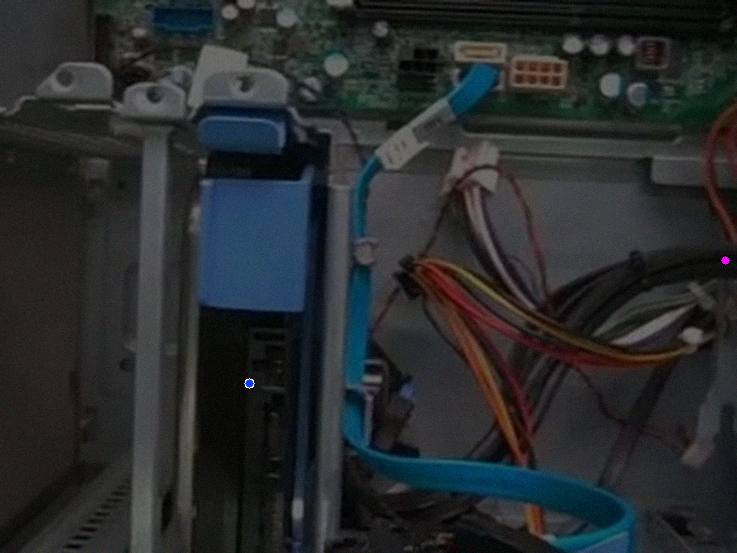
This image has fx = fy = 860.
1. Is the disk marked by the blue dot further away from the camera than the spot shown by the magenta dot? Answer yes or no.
No.
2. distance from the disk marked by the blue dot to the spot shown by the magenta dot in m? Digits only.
0.154
